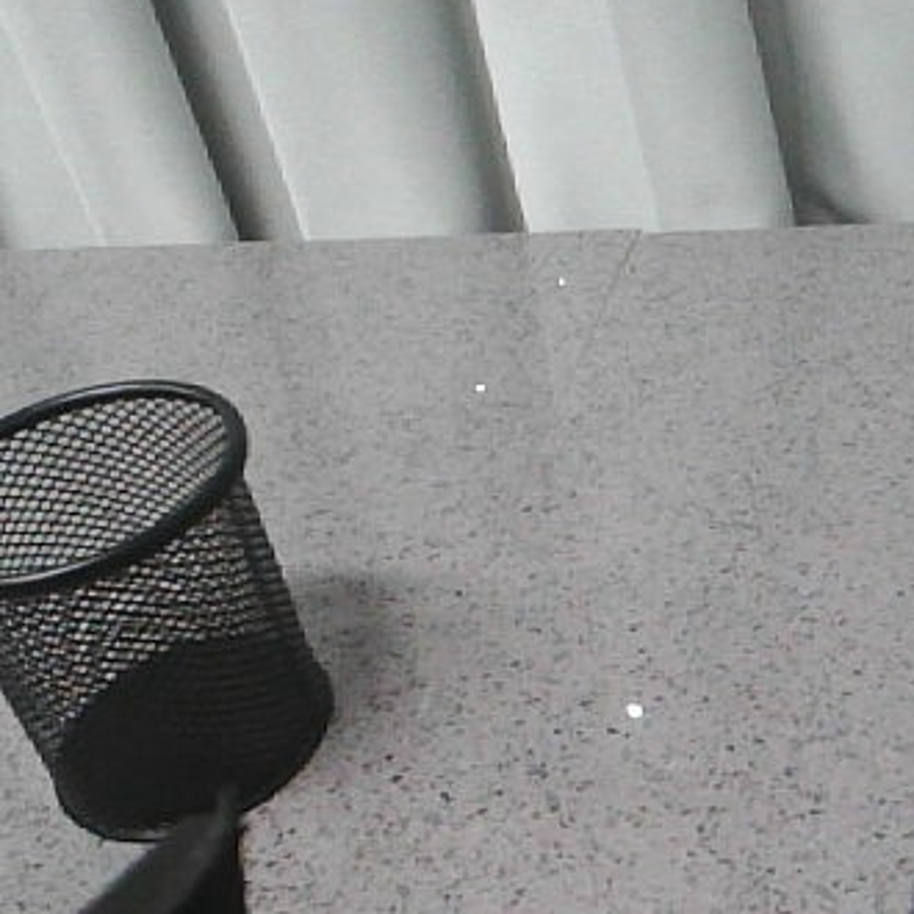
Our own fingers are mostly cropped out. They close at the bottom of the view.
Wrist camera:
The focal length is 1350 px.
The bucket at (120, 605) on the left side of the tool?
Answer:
yes
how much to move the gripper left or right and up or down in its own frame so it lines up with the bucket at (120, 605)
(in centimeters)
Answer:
left 11.2 cm, then down 6.3 cm
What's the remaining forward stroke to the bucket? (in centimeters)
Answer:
20.9 cm
